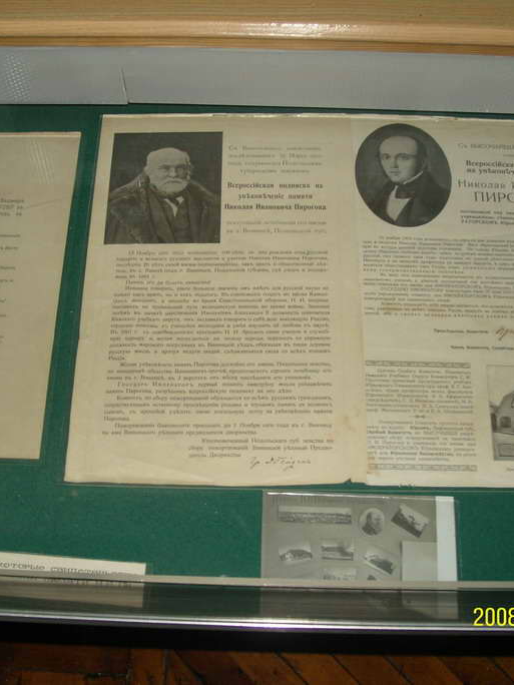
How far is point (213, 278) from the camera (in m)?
0.883
